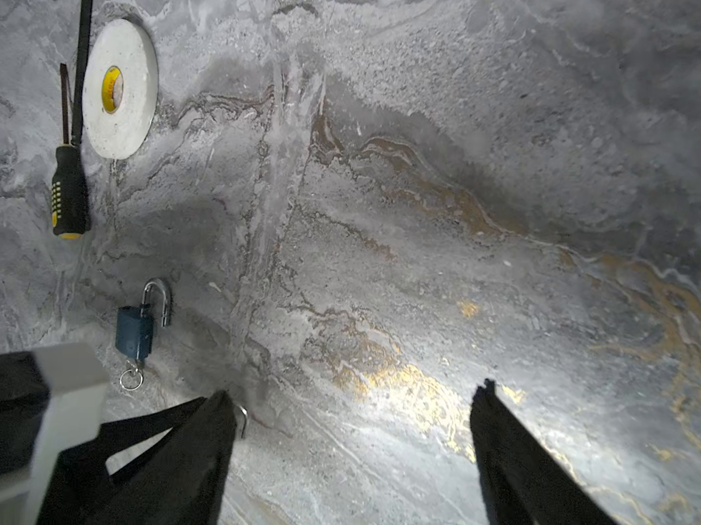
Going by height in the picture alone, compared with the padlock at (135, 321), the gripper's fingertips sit lower.
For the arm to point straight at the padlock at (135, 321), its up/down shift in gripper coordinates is 0.12m down.
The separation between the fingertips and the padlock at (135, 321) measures 0.28m.
